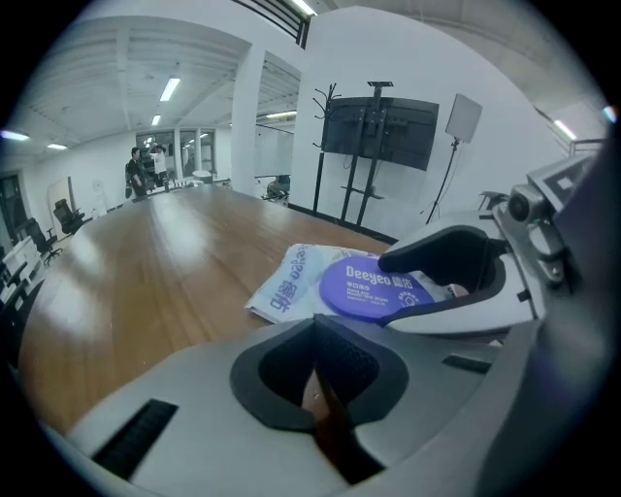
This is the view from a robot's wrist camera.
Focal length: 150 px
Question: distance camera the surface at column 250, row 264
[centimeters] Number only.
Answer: 17

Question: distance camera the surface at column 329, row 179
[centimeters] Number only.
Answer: 198

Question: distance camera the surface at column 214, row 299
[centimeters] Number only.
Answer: 12

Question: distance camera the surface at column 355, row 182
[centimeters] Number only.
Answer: 176

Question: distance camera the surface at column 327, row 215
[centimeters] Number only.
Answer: 223

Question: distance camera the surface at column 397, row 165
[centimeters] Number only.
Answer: 147

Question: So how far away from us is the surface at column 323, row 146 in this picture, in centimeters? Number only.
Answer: 141

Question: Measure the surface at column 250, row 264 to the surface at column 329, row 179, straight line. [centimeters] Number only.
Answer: 208

